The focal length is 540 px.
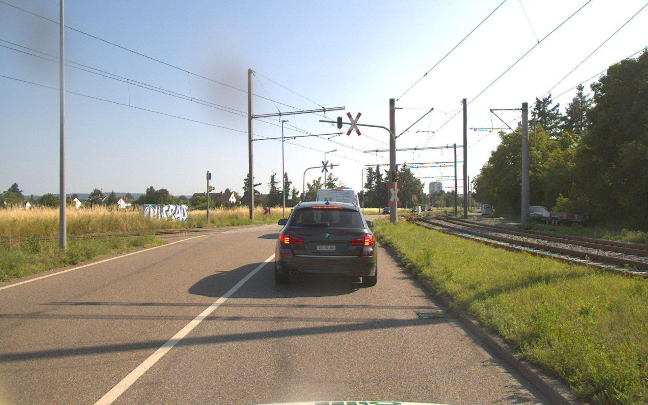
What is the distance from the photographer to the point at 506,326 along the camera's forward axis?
19.7 feet

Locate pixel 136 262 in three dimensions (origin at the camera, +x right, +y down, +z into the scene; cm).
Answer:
(-454, 142, 1286)

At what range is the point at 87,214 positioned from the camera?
87.1ft

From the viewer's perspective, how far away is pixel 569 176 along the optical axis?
3775 cm

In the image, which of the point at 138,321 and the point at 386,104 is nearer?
the point at 138,321

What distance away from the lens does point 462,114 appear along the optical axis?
195ft

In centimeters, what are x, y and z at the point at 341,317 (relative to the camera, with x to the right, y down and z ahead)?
(17, 152, 735)

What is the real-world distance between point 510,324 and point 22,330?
554cm

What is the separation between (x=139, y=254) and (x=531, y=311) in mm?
11065

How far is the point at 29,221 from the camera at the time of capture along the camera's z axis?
22675 millimetres

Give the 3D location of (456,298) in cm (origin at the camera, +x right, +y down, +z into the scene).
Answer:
(184, 137, 787)

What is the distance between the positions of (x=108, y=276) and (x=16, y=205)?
15.5 meters

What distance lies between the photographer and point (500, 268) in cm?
957

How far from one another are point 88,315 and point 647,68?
36753 millimetres

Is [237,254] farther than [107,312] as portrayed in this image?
Yes

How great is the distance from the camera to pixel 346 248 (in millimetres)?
9054

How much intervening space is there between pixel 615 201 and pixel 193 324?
35.8m

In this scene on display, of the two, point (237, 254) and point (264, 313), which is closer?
point (264, 313)

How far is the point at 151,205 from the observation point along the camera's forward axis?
31851mm

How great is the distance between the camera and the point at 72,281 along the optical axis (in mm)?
9840

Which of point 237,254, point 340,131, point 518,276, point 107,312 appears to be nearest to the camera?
point 107,312

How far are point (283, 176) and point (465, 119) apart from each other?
22325 millimetres

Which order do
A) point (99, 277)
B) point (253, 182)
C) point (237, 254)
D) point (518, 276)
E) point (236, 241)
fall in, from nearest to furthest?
point (518, 276)
point (99, 277)
point (237, 254)
point (236, 241)
point (253, 182)
